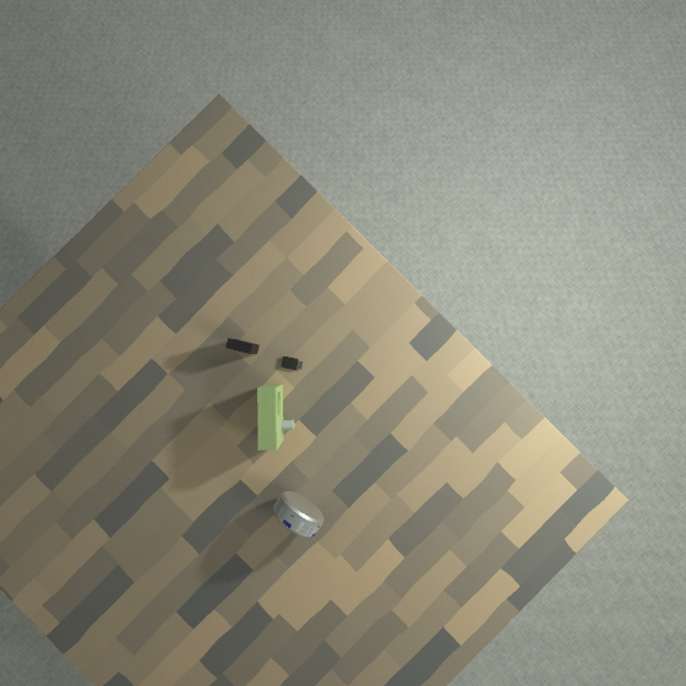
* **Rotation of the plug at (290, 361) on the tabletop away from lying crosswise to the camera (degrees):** 11
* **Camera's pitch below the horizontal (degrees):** 89
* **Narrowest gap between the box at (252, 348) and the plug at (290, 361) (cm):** 5
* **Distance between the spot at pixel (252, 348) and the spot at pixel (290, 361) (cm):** 8
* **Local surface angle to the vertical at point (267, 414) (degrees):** 90
